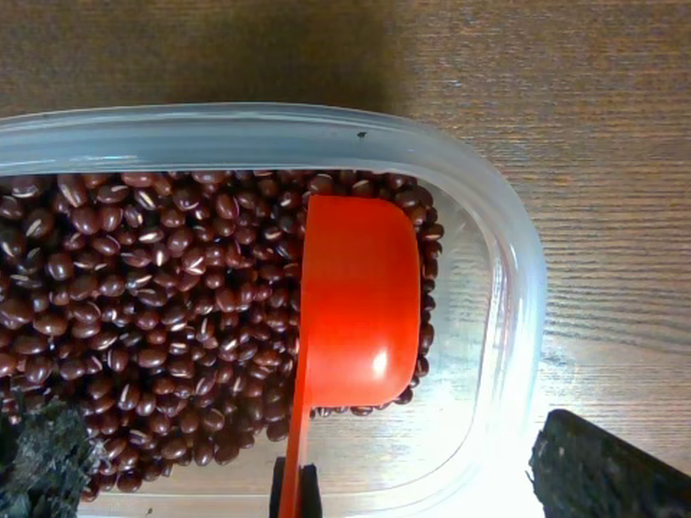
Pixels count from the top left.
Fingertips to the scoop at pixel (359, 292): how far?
It's 1.3 in.
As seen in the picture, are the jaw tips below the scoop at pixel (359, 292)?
Yes.
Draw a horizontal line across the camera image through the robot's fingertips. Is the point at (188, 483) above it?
No.
